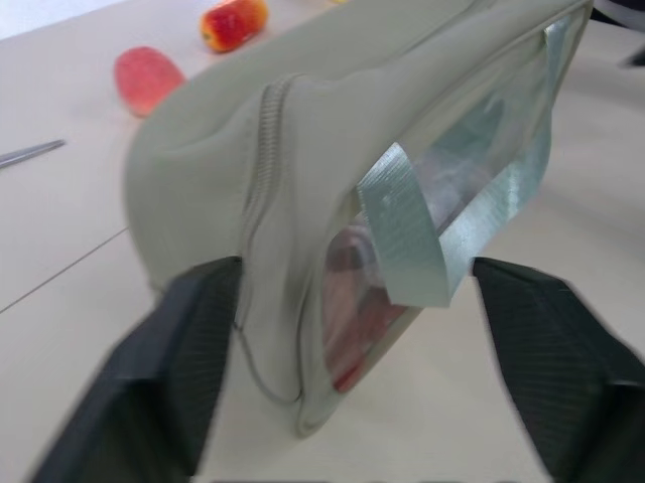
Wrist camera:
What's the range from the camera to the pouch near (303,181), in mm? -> approximately 106 mm
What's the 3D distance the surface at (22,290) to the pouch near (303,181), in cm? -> approximately 23.8 cm
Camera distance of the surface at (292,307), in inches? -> approximately 4.7 in
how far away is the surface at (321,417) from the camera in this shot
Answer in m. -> approximately 0.183 m
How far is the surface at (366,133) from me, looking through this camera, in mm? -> approximately 106 mm
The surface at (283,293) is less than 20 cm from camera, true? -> yes
